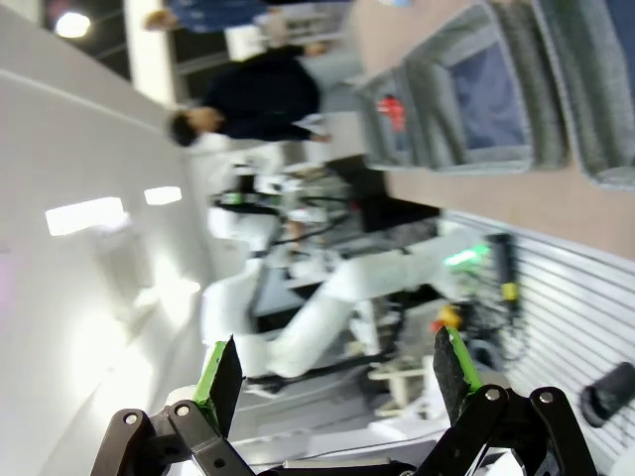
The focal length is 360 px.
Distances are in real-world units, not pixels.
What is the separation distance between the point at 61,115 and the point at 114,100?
131.3 centimetres

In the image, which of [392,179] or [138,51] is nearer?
[392,179]

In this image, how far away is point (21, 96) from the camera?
5.444 ft

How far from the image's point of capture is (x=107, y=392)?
2.133 metres

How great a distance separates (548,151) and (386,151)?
2.074ft

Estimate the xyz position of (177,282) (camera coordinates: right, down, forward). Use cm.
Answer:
(-176.7, 44.9, 439.8)

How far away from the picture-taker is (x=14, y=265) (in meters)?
1.502

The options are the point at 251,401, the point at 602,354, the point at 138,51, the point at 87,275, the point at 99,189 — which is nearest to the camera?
the point at 602,354

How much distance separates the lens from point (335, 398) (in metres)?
3.868

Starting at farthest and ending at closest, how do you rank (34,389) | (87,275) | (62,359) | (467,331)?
(87,275)
(62,359)
(34,389)
(467,331)

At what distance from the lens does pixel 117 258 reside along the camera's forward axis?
291.2cm

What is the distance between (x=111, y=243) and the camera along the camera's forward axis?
286.5 cm

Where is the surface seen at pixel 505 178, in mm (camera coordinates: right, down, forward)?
(303, -110, 522)

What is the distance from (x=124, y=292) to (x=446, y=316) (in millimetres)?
2757

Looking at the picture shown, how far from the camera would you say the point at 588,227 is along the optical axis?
0.365 meters

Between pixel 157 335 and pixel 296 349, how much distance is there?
9.614 ft

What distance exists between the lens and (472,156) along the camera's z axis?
580 mm

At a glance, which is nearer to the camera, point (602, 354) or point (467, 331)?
point (602, 354)

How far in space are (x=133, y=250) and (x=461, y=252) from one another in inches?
127.90

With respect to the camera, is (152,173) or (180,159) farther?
(180,159)

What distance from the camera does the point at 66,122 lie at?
7.615 feet

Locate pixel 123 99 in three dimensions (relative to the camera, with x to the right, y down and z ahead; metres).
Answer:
(-2.288, -1.750, 3.664)

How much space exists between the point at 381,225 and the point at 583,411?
5.554 ft
